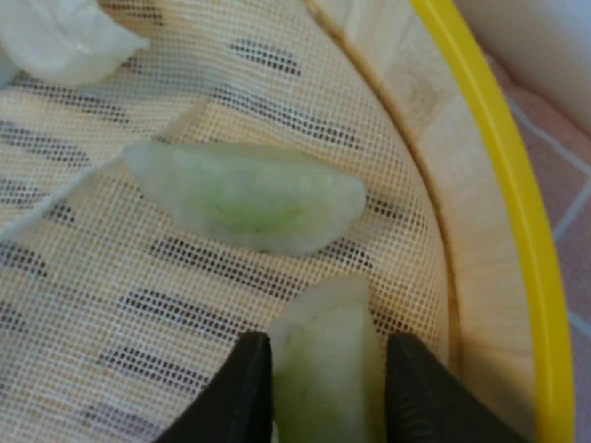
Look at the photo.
What depth would a depth sensor at the camera report for pixel (x=355, y=192)? (in cm) Leave out the unit. 11.8
Estimate the distance between the camera and pixel (x=185, y=383). (in cm) Leave out the unit. 12.1
Depth to pixel (x=67, y=302), please. (in cm) Leave out the unit. 12.3
From the camera, how far is pixel (x=550, y=400)? (in cm) Leave out the unit. 9.2
what depth is pixel (x=417, y=56) at
(in cm) Leave out the unit. 11.2
What is the distance between the camera and pixel (x=82, y=189)? (in cm) Leave out the unit. 12.7
